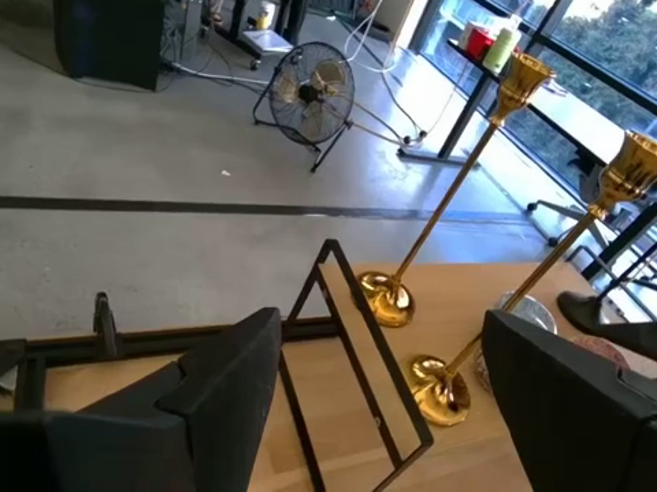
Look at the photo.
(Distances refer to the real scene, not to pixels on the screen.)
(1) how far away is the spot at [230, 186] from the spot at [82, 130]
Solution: ~0.72 metres
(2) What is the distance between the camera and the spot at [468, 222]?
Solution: ~2.69 metres
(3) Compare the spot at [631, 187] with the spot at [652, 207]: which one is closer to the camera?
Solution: The spot at [631, 187]
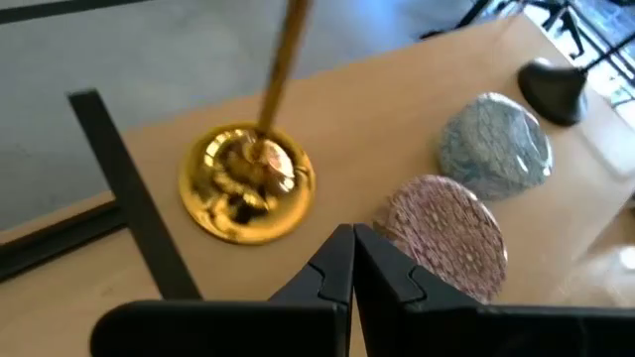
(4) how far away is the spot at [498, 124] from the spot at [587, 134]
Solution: ~0.16 metres
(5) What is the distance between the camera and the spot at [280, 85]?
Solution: ~0.10 metres
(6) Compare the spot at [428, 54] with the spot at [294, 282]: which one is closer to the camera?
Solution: The spot at [294, 282]
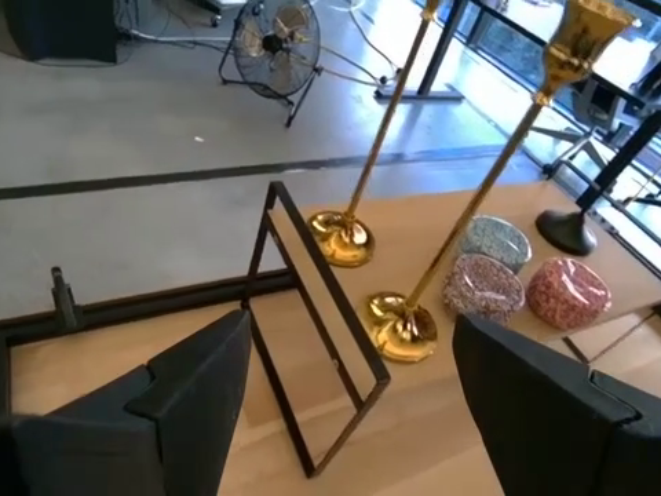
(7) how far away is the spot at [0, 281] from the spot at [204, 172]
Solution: ~0.90 metres
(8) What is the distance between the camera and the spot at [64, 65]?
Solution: ~2.26 metres
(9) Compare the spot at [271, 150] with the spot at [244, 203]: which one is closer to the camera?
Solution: The spot at [244, 203]
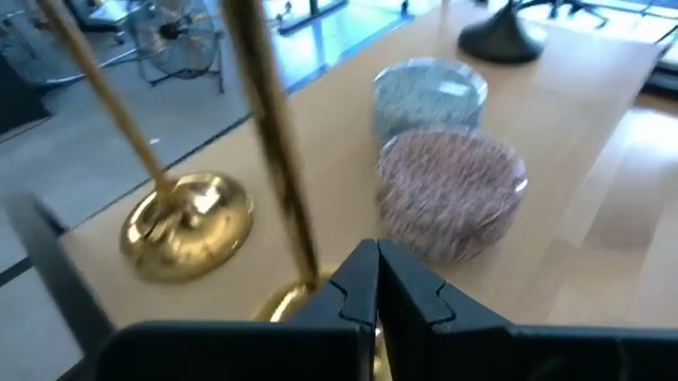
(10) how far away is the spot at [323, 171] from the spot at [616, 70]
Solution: ~0.24 metres
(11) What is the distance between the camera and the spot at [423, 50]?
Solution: ~0.30 metres
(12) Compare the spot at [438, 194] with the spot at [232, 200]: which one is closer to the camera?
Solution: The spot at [438, 194]
